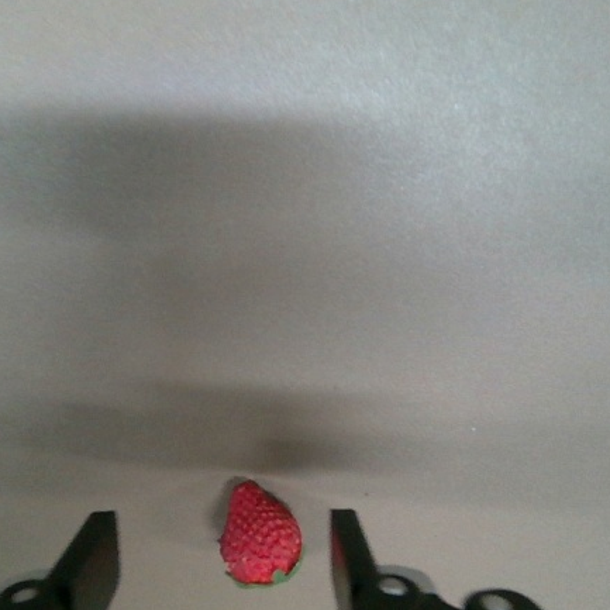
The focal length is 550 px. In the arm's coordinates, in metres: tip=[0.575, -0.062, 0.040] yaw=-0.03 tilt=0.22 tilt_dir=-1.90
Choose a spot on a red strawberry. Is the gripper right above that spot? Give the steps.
Red strawberry: at (261, 541)
Going straight down, the gripper lands at: (238, 453)
Error right in the image ≈ 0.010 m
Error up in the image ≈ -0.024 m
Image right, in the arm's axes = (cos(yaw), sin(yaw)) = (cos(-0.03), sin(-0.03)) = (1.000, -0.030)
Image up, in the arm's axes = (-sin(yaw), cos(yaw)) = (0.030, 1.000)
Move = error right · image right + error up · image up = 0.010 · (1.000, -0.030) + (-0.024) · (0.030, 1.000) = (0.009, -0.024) m
New position = tip + move = (0.575, -0.062) + (0.009, -0.024) = (0.584, -0.086) m
Length of the move = √(0.009² + (-0.024)²) = 0.026 m
Lined up (within 0.02 m)? 0.026 ≥ 0.02, so no
